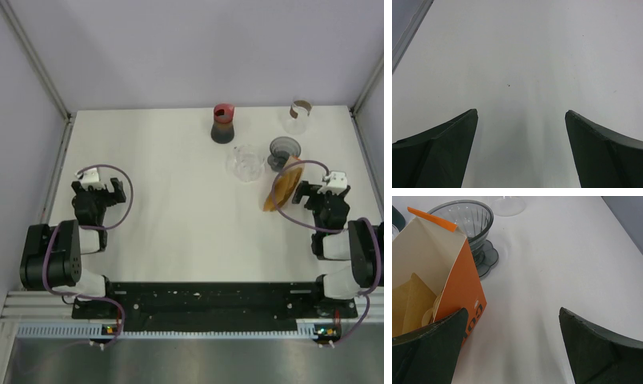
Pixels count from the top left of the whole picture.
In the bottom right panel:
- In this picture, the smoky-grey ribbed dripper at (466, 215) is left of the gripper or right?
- left
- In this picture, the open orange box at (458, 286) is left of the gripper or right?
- left
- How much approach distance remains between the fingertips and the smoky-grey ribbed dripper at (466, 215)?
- 0.170 metres
